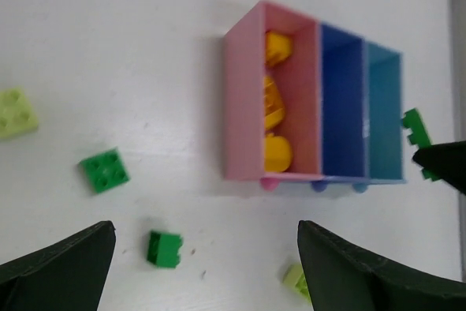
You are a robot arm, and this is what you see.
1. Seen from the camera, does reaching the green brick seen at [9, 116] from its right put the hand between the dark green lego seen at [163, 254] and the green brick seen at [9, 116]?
yes
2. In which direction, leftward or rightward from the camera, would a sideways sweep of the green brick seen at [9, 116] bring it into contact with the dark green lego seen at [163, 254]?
rightward
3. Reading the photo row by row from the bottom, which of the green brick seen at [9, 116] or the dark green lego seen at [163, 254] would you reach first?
the dark green lego
